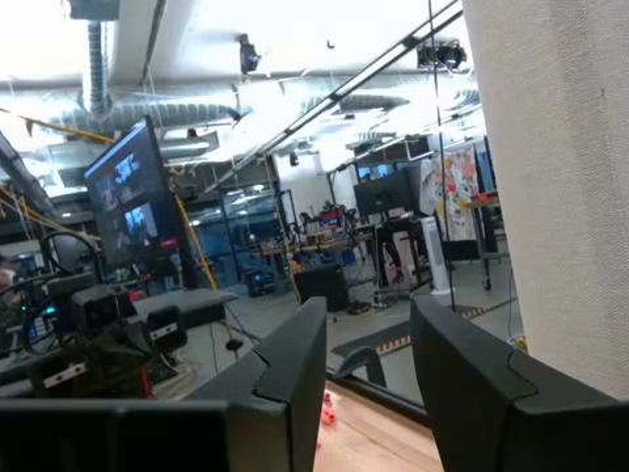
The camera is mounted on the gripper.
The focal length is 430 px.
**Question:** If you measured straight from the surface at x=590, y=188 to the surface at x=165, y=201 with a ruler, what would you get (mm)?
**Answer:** Estimated: 1104 mm.

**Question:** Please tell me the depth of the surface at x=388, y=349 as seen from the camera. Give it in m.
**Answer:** 3.382 m from the camera.

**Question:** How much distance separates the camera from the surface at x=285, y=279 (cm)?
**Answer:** The depth is 543.7 cm.

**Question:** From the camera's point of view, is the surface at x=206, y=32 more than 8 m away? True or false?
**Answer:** False

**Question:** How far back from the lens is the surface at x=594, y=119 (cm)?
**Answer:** The depth is 15.1 cm.

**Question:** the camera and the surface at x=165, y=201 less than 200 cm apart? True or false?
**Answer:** True

